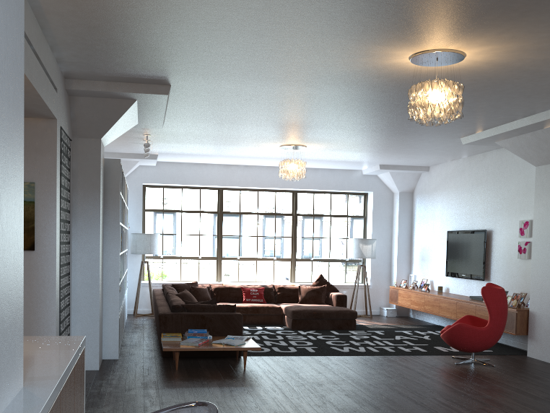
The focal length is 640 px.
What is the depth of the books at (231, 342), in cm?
746.2
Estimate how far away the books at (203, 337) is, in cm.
781.0
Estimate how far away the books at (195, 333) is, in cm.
781.1
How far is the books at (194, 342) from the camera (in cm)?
740.2
